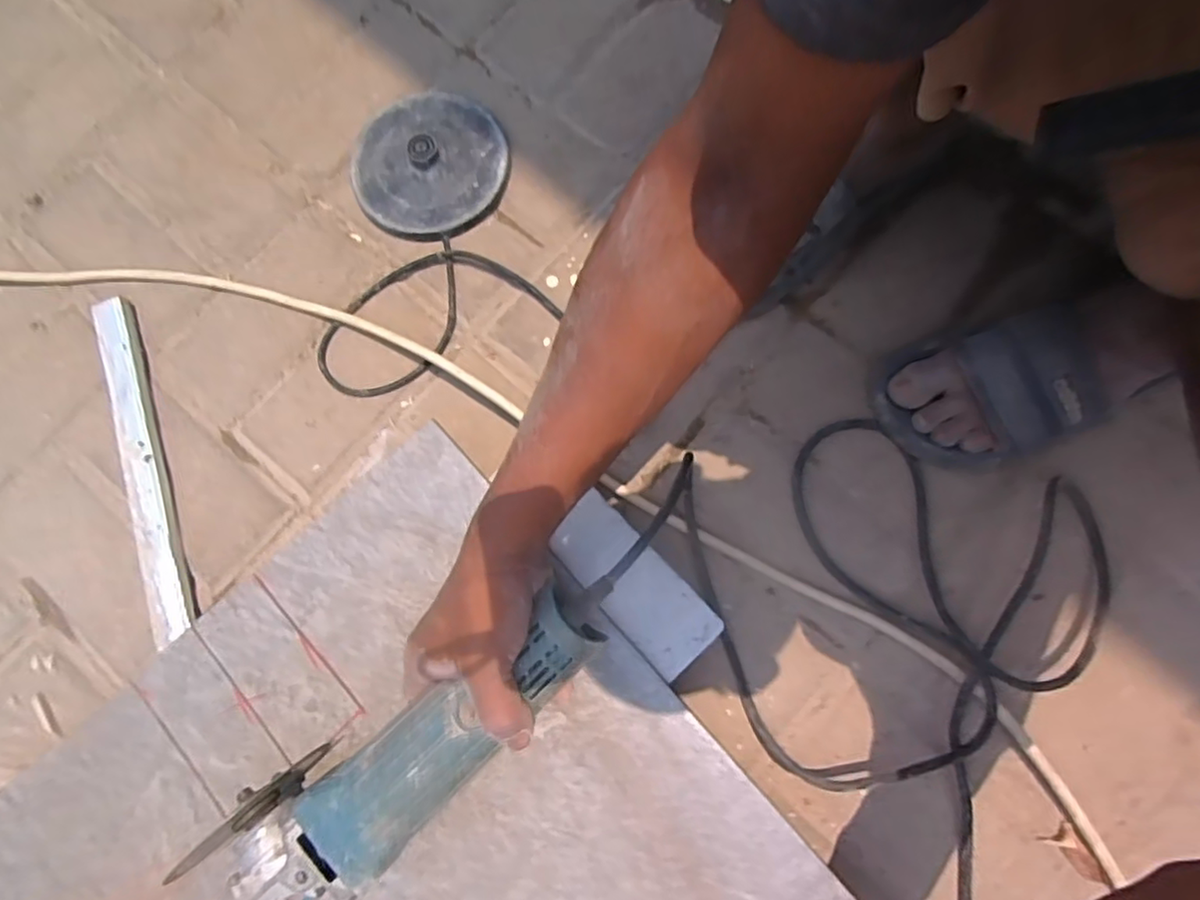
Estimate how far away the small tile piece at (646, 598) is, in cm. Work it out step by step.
Edge pixels: (568, 513), (699, 655)
Physical size ≈ 13.9 cm
Apparent size = √((699 - 568)² + (655 - 513)²) = 193 px
Focal length ≈ 620 px
Distance = focal length · physical size / apparent size = 620 · 13.9 / 193 = 44.7 cm
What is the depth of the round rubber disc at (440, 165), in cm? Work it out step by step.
Edge pixels: (351, 165), (510, 165)
Physical size ≈ 15.2 cm
Apparent size = 510 - 351 = 159 px
Distance = focal length · physical size / apparent size = 620 · 15.2 / 159 = 59.3 cm
